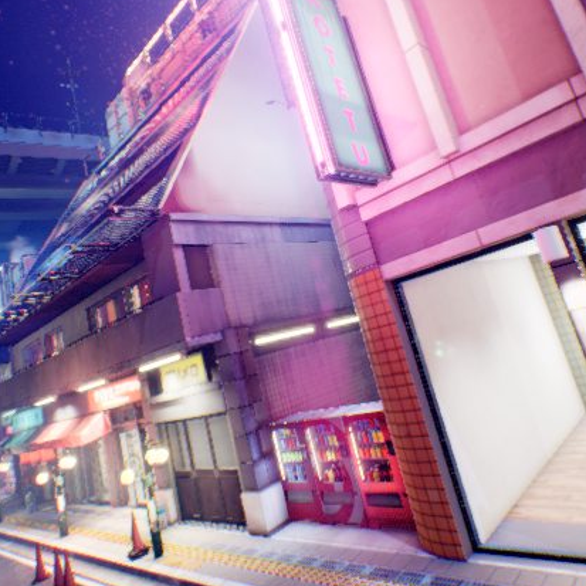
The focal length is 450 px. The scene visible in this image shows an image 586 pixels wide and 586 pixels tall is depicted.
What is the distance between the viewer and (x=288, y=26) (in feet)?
20.4

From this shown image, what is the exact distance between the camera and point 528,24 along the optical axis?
5464 mm

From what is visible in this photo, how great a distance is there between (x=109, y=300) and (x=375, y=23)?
13951 mm

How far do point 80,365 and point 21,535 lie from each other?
6.74 m

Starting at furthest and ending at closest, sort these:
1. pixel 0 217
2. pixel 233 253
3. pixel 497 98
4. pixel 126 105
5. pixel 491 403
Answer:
1. pixel 0 217
2. pixel 126 105
3. pixel 233 253
4. pixel 491 403
5. pixel 497 98

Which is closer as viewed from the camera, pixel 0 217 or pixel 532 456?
pixel 532 456

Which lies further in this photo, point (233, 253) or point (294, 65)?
point (233, 253)

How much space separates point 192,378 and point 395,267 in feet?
21.9

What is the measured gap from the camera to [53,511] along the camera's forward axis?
1930 centimetres

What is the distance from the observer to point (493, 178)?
609 centimetres

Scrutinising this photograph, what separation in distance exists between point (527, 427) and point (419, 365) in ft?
13.0

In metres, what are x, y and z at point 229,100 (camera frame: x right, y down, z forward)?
(-1.89, -5.78, 12.99)

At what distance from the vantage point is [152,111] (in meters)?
22.6

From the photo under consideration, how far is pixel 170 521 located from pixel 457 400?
29.0 ft

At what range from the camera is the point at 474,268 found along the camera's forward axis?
10.2 metres

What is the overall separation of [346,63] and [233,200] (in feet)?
19.4

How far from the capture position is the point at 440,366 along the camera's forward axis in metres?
8.05

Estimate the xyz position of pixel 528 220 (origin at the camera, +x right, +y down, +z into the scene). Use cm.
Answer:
(315, -98, 584)

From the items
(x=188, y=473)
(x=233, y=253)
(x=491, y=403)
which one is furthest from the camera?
(x=188, y=473)

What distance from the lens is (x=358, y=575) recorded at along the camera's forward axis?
756cm

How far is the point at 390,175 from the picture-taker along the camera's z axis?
6.78 meters

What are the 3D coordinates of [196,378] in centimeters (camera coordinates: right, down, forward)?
(-236, 203, 1178)

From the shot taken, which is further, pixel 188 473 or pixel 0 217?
pixel 0 217
